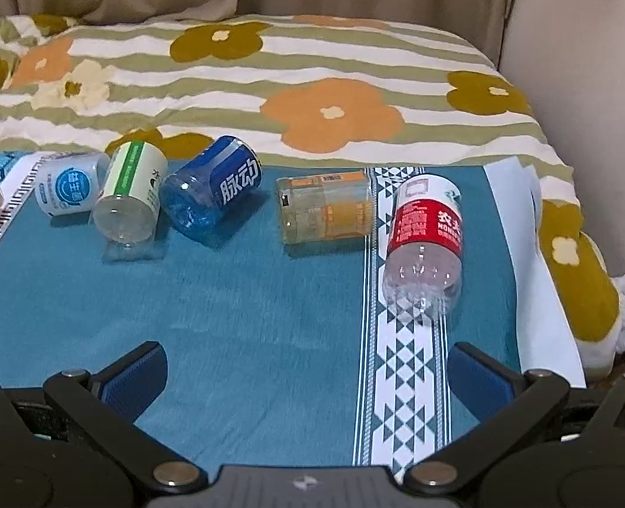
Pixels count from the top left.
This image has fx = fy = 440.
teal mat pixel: (239, 328)
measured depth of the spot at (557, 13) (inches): 34.8
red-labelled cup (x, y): (427, 233)
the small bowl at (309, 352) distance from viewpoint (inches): not in the image
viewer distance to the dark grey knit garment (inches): not in this picture
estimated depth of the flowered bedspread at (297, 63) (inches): 38.3
